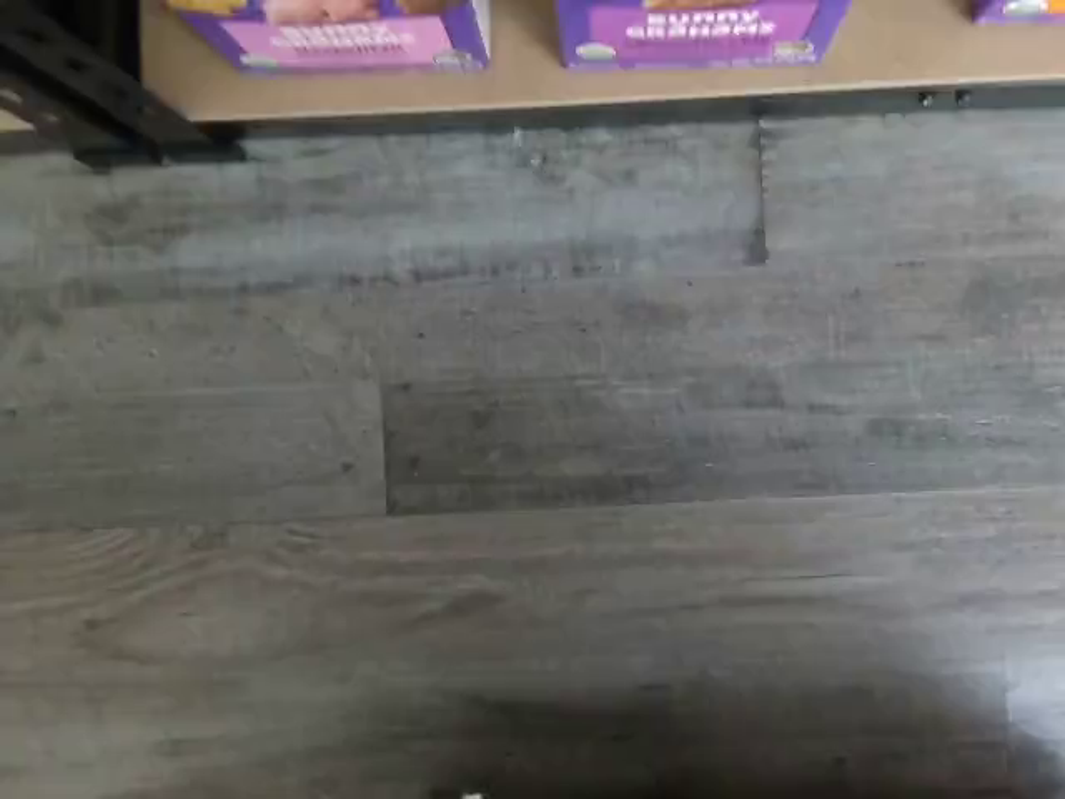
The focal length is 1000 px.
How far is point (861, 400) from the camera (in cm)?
60.7
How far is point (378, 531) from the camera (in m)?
0.63
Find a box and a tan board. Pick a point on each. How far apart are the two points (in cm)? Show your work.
Box: pixel (608, 34), depth ≈ 50.1 cm
Tan board: pixel (896, 42), depth ≈ 54.5 cm
Offset across the image ≈ 15.8 cm
Depth offset = 54.5 − 50.1 = 4.4 cm
Straight-line distance = √(offset across the image² + depth offset²) = √(15.8² + 4.4²) = 16.4 cm
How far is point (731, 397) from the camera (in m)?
0.61
